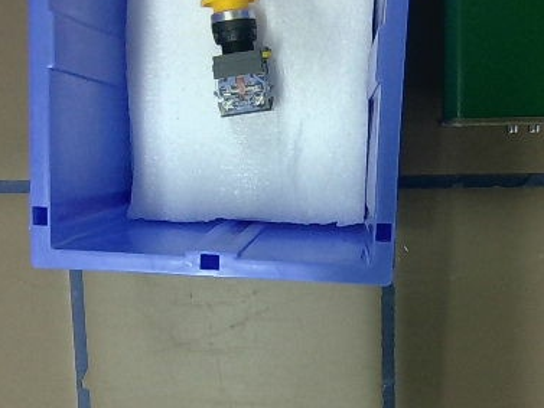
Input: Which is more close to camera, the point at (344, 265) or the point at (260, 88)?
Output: The point at (344, 265)
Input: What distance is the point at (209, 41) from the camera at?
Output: 469 mm
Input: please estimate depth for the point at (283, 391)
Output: 519 mm
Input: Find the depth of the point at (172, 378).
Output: 528 mm
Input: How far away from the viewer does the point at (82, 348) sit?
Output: 534 mm
